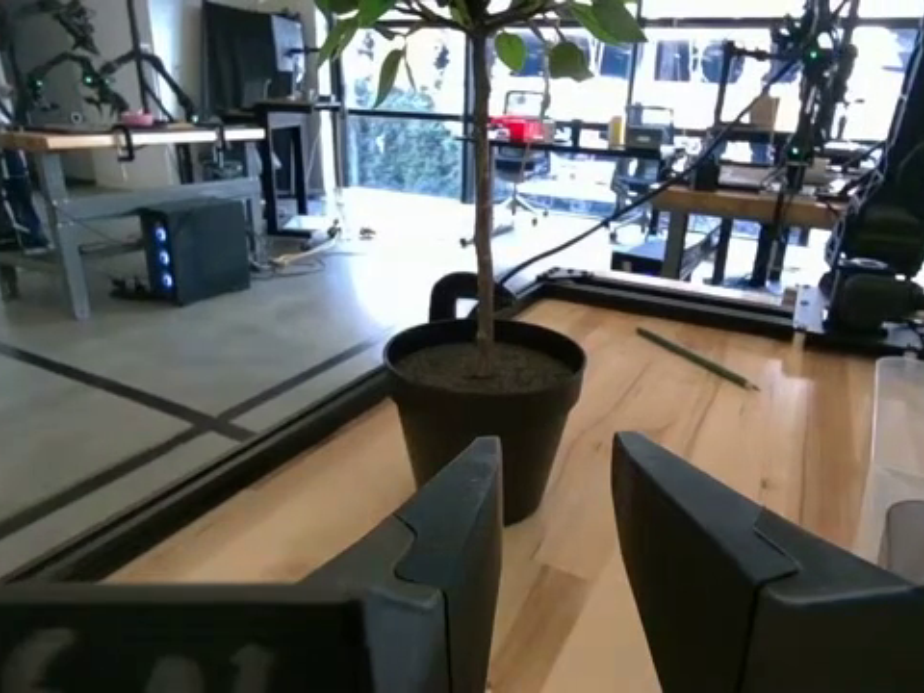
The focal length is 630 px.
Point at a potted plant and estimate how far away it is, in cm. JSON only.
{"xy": [484, 374], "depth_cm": 38.0}
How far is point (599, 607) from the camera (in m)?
0.322
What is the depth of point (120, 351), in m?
2.682
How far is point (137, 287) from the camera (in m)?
3.445
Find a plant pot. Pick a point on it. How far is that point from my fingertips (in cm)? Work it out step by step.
Where the fingertips would meet: at (555, 462), depth: about 11.0 cm
Plant pot: at (449, 416), depth: about 33.3 cm
Ahead = object depth - fingertip depth = 33.3 - 11.0 = 22.3 cm
Right of the fingertips: about -3.6 cm
Down from the fingertips: about 1.5 cm
Total distance = sqrt(ahead^2 + right^2 + down^2) = sqrt(22.3^2 + (-3.6)^2 + 1.5^2) = 22.6 cm
